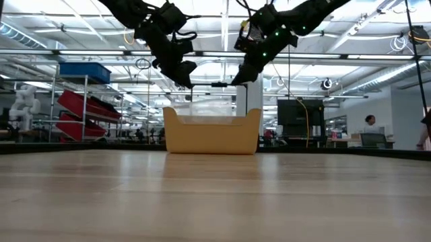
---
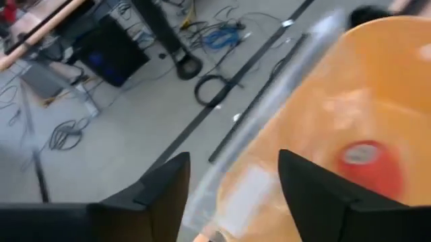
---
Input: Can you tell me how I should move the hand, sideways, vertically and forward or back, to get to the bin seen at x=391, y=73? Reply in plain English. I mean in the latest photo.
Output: The bin seen at x=391, y=73 is 8.5in to the right, 0.8in up and 7.5in forward.
